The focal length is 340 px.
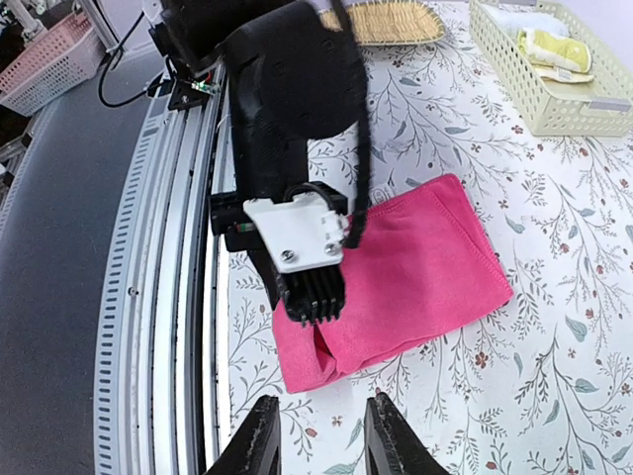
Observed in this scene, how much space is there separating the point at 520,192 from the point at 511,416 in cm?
24.3

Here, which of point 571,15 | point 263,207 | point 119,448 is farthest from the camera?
point 571,15

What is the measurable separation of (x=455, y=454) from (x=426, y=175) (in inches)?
11.49

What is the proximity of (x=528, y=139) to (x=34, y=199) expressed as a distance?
81.0cm

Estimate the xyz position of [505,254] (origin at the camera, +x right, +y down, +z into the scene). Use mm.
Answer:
(194, 20, 312)

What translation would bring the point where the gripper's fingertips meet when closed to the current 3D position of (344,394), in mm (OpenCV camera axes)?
(22, 89, 184)

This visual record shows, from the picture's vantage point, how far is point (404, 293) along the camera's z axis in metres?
0.299

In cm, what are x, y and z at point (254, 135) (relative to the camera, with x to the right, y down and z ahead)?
(-4.2, -6.7, 21.6)

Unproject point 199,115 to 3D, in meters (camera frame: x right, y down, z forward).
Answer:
(-0.182, -0.183, 0.472)

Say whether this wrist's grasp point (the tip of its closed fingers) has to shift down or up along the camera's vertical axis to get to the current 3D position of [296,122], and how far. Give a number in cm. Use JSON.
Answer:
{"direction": "up", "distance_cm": 10.5}

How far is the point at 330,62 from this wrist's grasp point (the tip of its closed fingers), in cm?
14.5

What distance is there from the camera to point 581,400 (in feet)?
0.759

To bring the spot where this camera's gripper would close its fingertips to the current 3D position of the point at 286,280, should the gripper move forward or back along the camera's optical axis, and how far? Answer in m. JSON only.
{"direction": "forward", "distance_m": 0.086}

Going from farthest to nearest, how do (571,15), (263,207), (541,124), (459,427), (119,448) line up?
1. (571,15)
2. (541,124)
3. (119,448)
4. (459,427)
5. (263,207)

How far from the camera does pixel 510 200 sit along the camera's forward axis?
1.110ft

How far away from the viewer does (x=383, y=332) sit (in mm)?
285

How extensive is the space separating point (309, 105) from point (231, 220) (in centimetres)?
10.4

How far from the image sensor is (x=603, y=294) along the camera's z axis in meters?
0.271

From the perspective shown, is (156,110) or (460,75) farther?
(156,110)

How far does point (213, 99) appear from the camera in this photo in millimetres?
485

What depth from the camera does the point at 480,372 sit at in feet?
0.874

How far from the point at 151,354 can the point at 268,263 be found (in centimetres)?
19.2

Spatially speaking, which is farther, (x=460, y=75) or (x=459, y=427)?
(x=460, y=75)

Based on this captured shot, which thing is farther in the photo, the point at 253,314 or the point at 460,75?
the point at 460,75

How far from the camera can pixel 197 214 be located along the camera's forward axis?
391 millimetres

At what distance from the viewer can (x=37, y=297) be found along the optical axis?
0.369 meters

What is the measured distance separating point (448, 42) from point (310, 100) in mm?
484
